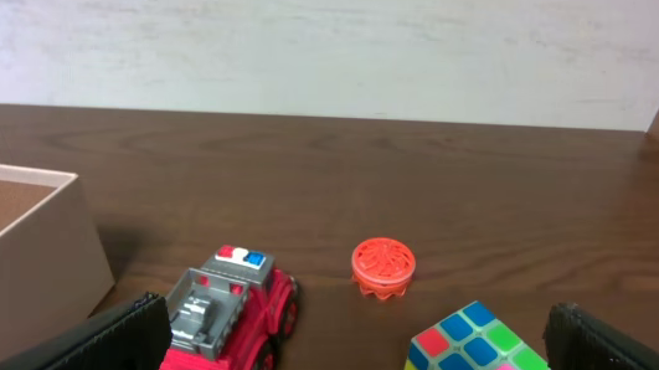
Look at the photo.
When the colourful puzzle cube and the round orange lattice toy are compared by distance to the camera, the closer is the colourful puzzle cube.
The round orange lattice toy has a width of 1.9 inches.
